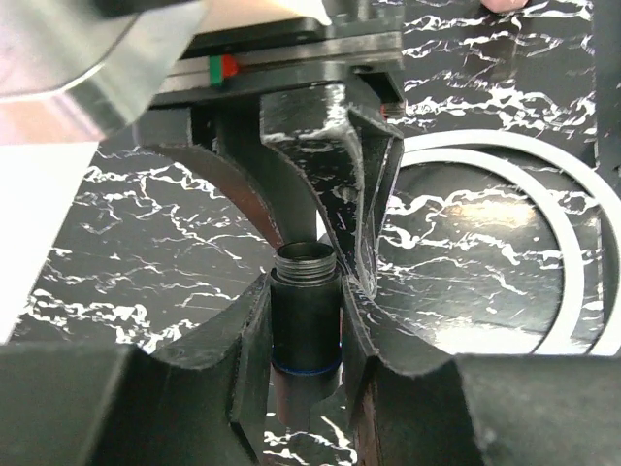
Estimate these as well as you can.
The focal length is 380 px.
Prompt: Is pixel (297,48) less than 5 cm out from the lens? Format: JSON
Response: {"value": false}

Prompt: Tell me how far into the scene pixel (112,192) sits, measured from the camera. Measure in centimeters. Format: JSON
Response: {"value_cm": 57.7}

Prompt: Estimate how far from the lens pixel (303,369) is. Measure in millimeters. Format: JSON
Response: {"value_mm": 126}

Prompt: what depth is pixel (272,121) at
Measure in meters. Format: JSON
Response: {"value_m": 0.094}

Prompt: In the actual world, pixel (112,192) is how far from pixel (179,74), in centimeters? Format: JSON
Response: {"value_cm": 55.0}

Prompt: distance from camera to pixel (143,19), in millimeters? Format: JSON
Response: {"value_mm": 50}

